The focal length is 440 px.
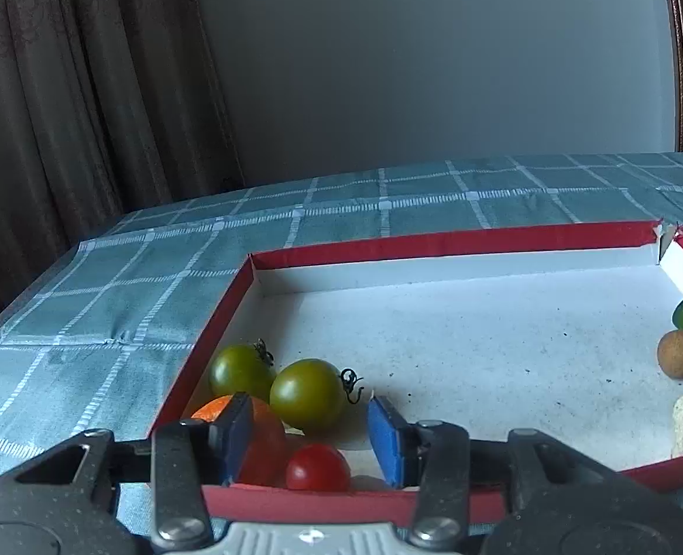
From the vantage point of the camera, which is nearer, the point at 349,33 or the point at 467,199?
the point at 467,199

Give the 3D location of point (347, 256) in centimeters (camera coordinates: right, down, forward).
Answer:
(0.4, -1.5, 30.0)

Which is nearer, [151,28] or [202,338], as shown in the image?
[202,338]

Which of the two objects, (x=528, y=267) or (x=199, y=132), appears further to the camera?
(x=199, y=132)

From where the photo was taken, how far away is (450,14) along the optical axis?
3.018ft

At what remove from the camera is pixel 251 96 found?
45.99 inches

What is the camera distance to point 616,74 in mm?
836

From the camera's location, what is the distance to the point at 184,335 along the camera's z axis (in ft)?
0.945

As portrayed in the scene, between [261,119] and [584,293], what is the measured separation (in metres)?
1.121

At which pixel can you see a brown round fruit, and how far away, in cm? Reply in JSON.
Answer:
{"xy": [678, 355], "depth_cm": 17.5}

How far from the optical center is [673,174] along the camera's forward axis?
17.64 inches

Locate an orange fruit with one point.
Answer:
[258, 442]

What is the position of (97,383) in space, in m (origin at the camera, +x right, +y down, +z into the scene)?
(-0.160, 0.069, 0.250)

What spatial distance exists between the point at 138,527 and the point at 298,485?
0.268 feet

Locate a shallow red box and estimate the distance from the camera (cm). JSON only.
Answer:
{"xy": [229, 307], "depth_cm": 26.3}

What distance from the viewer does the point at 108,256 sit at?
46.0 centimetres

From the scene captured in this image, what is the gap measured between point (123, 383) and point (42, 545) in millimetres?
224

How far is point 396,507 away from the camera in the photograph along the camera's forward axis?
0.424 feet

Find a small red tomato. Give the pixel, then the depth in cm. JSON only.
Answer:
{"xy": [318, 468], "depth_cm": 14.6}

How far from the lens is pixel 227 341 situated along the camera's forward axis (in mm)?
251

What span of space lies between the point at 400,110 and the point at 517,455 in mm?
1121
